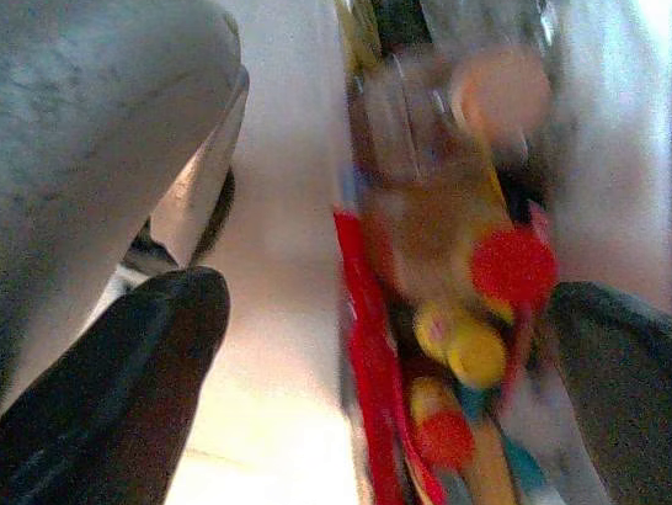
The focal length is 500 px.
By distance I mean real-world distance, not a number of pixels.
The spot at (9, 317) and the spot at (182, 420) sit about one inch from each other.
Between the spot at (89, 333) and the spot at (560, 291), the object deeper in the scene is the spot at (560, 291).
The straight-line distance between the spot at (550, 298) and the spot at (85, 360) is three inches.
